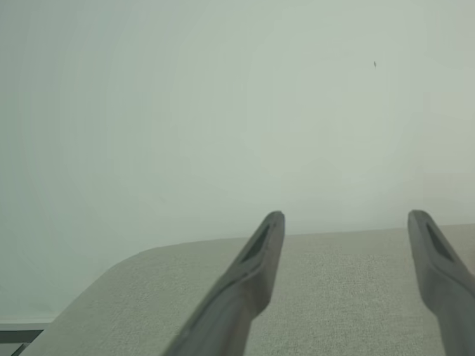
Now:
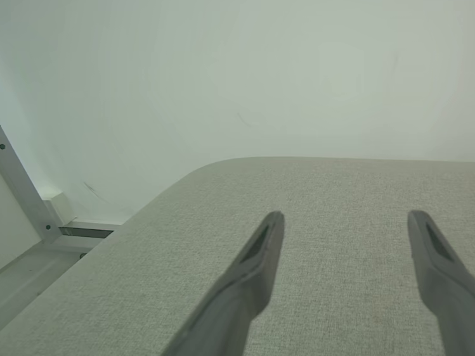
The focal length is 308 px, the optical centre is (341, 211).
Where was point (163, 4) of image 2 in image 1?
[73, 83]
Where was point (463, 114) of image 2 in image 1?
[401, 177]
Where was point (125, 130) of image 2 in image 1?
[33, 217]
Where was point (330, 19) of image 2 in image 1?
[258, 94]
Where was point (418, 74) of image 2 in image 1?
[353, 142]
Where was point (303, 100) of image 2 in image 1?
[237, 174]
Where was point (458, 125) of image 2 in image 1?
[397, 187]
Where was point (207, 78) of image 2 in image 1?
[127, 157]
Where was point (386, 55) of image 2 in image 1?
[319, 126]
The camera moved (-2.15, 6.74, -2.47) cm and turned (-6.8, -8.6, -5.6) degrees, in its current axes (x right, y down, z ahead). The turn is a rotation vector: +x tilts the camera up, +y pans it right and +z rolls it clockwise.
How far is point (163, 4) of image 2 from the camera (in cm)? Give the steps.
Match in image 1: (73, 83)
Lens distortion: too large to triangulate
Estimated depth ~ 55.6 cm
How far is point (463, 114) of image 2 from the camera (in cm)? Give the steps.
Match in image 1: (401, 177)
Lens distortion: small
Corrected for the turn = (401, 177) rotated by (6.8, 8.6, 5.6) degrees = (458, 146)
Parallax in y = 146 - 114 = 32 px
Pixels from centre = 146 - 211 = -65 px
Depth = (focal length * move down - pixels from centre * move ahead) / parallax = (308 * 6.74 - (-65) * (-2.47)) / 32 = (2075.92 - 160.55) / 32 = 1915.37 / 32 = 59.9 cm
